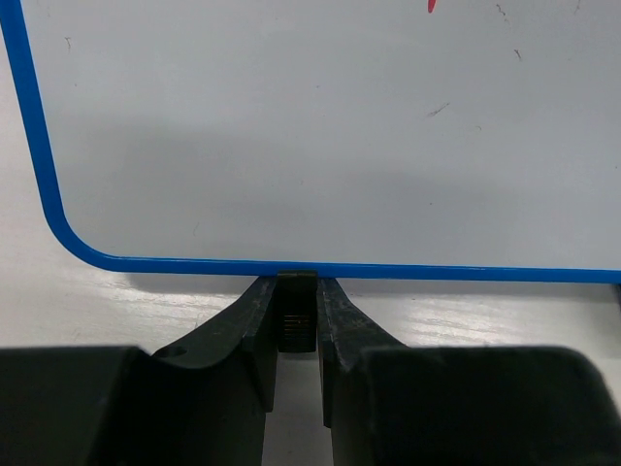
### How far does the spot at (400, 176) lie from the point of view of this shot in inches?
5.3

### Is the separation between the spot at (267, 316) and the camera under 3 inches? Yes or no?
no

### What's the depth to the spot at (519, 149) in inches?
5.3

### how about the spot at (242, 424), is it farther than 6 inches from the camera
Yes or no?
no

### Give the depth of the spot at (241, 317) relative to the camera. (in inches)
3.8

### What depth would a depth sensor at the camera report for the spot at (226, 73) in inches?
4.6

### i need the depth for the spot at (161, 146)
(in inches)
4.9

